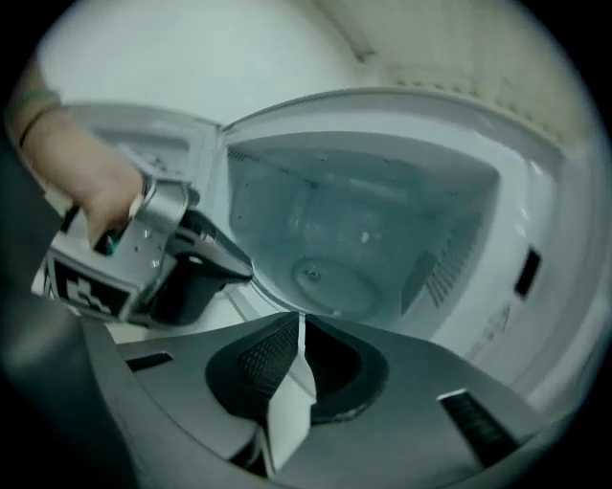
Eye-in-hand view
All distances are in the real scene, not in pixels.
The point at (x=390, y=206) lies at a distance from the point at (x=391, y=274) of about 0.14 m.
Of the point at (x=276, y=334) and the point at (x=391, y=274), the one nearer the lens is the point at (x=276, y=334).
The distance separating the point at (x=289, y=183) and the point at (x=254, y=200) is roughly 0.09 m.
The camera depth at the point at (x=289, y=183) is 0.31 m.
